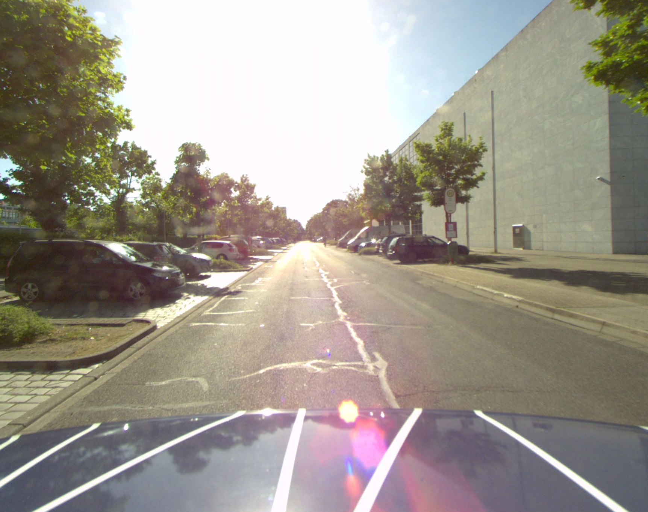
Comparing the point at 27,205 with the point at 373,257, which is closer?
the point at 27,205

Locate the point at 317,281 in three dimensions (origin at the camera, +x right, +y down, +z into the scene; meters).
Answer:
(-0.30, 0.95, 13.03)

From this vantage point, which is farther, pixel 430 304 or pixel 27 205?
pixel 27 205

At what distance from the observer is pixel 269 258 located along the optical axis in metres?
26.4

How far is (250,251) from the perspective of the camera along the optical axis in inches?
1016

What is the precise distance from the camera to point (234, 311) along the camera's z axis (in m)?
8.04

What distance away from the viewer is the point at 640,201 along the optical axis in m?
18.3

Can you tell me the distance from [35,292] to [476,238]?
31841 millimetres

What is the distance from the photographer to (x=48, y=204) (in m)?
17.2

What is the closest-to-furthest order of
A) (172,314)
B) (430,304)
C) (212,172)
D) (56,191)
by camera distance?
(172,314), (430,304), (212,172), (56,191)

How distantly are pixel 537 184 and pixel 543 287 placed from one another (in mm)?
16708

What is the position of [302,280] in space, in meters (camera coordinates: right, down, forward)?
(-0.89, 0.92, 13.27)

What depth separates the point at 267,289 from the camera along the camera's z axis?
36.7ft

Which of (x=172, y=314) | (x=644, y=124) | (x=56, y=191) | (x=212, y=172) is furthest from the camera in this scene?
(x=644, y=124)

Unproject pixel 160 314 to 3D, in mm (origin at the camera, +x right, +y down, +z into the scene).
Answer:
(-3792, 1326, 7719)

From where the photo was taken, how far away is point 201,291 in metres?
10.8

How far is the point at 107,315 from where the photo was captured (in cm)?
747

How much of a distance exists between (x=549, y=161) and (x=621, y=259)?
8769mm

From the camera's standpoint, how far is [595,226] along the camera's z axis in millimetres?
19287

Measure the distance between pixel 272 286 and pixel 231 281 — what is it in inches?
91.7

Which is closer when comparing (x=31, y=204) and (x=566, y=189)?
(x=31, y=204)

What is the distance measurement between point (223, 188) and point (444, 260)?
11348mm

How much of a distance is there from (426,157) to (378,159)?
998cm
